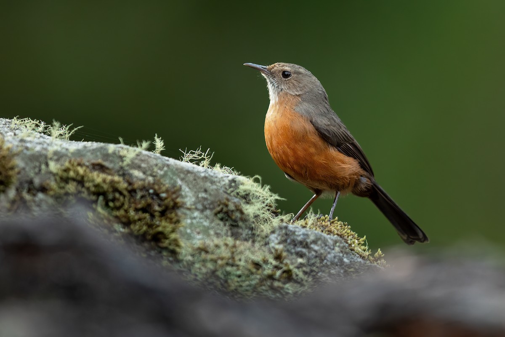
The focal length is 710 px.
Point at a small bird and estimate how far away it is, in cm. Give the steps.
Position in the image: (321, 146)
Edges: (251, 64), (406, 243)
Size in pixels = √((406 - 251)² + (243 - 64)²) = 237 px
True size ≈ 12.3 cm
Distance = focal length · true size / size in pixels = 710 · 12.3 / 237 = 36.8 cm
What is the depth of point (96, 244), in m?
0.183
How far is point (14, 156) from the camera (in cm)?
21.4
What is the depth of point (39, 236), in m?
0.181
